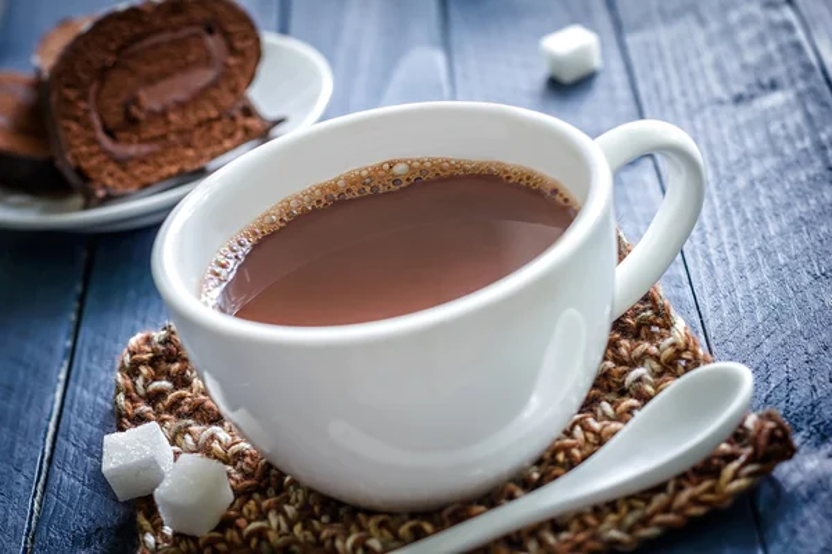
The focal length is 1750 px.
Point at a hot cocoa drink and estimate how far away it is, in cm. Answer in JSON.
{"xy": [386, 241], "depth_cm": 41.8}
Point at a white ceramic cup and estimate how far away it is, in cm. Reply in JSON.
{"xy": [436, 356], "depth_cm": 34.9}
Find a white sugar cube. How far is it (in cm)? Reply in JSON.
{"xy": [194, 495], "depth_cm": 38.8}
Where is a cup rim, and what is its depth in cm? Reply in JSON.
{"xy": [384, 326], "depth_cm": 34.8}
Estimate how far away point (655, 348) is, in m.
0.41
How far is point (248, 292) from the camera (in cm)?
40.6
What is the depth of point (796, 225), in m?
0.48
